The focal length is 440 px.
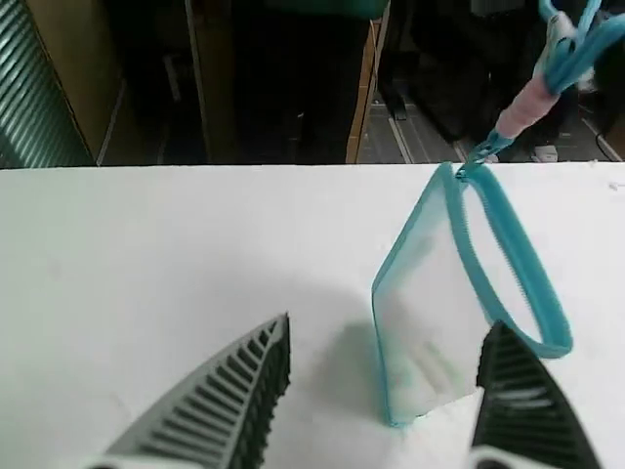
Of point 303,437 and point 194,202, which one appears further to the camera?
point 194,202

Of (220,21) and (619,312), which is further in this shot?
(220,21)

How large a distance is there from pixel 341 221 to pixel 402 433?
0.247 m

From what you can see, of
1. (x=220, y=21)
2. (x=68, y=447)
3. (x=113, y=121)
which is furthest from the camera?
(x=113, y=121)

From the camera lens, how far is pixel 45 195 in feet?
1.738

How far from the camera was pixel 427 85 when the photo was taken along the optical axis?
2.139m

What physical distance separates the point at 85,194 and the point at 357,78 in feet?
2.528

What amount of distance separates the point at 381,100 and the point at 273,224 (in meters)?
1.763

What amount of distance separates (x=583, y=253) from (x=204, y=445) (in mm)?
558

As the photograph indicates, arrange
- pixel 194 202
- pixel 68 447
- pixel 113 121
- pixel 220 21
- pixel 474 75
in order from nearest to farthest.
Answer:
pixel 68 447
pixel 194 202
pixel 220 21
pixel 113 121
pixel 474 75

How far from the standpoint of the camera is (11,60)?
2.911 ft

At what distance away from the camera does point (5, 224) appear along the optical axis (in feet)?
1.630

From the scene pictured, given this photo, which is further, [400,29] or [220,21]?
[400,29]

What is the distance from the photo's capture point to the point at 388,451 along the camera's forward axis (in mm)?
363

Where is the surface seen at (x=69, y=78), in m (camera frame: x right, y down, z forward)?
(-0.625, -0.404, 1.141)

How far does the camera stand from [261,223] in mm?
523

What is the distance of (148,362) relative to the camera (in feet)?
1.311

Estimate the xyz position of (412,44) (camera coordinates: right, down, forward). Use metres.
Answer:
(0.476, -0.908, 2.105)

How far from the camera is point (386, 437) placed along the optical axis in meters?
0.370

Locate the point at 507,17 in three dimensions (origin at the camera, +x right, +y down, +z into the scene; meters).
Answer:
(0.723, -0.811, 1.643)

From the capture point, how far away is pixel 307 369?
405mm

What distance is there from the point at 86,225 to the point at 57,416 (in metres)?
0.218

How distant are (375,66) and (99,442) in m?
1.132
